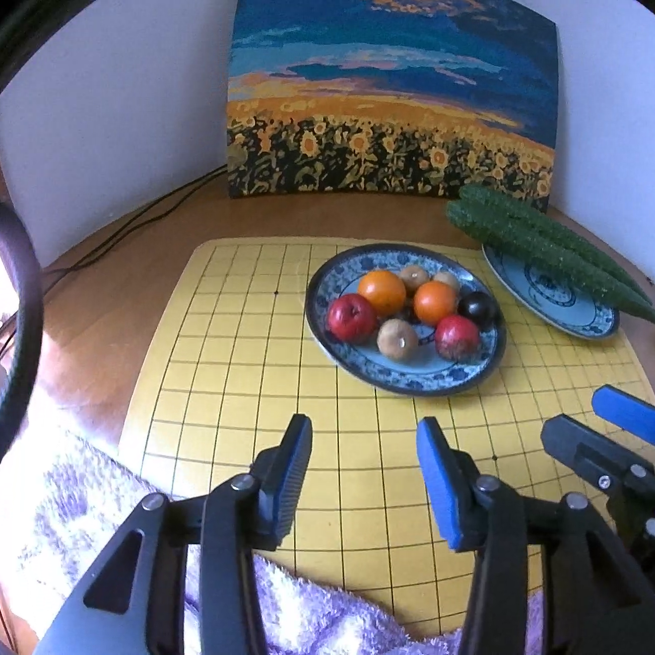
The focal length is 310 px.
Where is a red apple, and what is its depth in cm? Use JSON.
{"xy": [350, 315], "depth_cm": 18.0}
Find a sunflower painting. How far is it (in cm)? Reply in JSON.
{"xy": [418, 96], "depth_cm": 29.8}
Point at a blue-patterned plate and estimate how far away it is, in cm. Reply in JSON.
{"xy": [423, 376], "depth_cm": 19.2}
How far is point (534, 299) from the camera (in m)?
0.26
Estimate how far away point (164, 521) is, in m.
0.06
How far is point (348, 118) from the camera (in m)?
0.30
